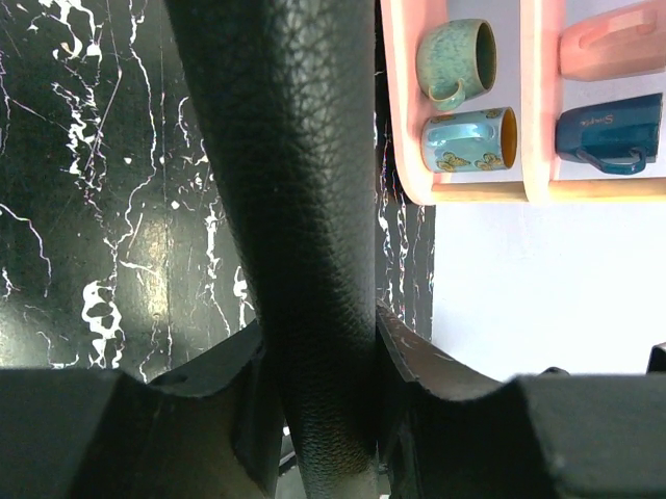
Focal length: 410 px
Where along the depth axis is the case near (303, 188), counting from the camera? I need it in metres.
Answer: Depth: 0.067 m.
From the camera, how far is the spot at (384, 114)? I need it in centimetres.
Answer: 56.4 cm from the camera.
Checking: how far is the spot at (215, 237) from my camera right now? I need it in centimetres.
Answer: Close to 36.1 cm.
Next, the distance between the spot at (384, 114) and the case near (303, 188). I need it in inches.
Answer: The distance is about 21.1 in.
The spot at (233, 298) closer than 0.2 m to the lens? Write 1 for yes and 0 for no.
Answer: 0
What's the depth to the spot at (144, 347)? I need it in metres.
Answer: 0.316 m, roughly.
